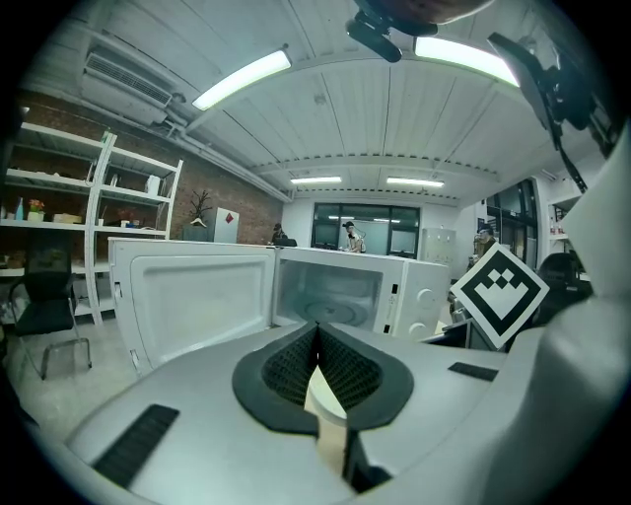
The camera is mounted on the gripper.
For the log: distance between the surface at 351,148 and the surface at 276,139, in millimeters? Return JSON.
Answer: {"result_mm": 1424}
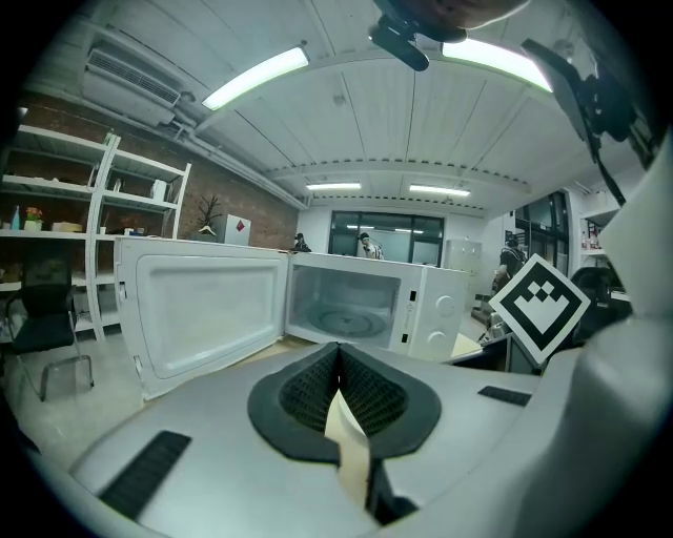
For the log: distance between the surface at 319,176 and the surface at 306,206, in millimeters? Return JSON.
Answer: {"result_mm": 1524}
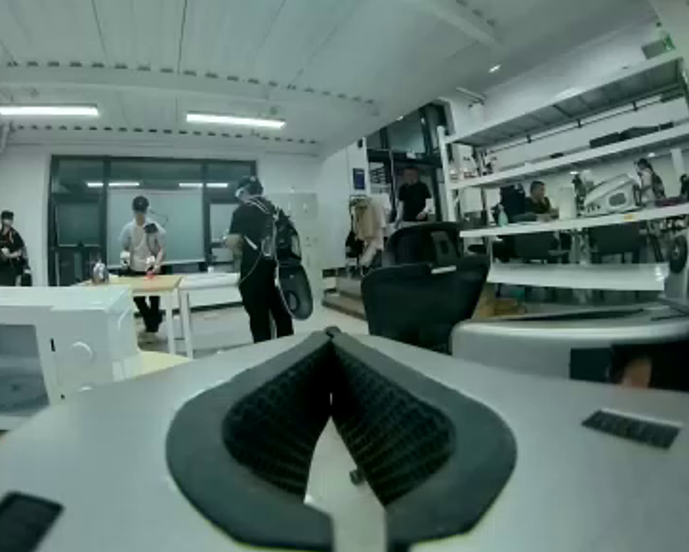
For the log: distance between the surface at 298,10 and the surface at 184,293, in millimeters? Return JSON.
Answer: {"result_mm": 2625}
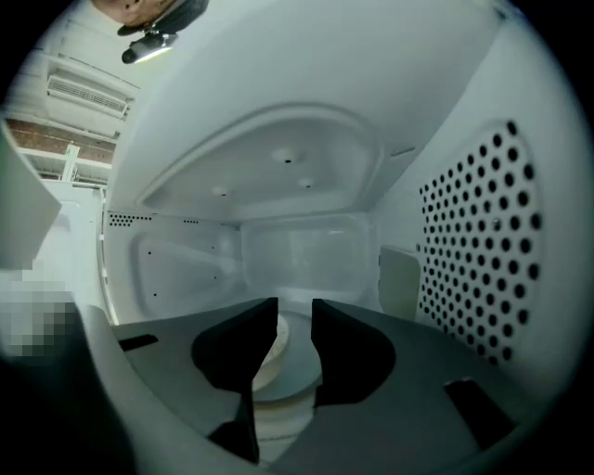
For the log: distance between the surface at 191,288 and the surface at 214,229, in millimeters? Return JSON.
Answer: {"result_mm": 132}
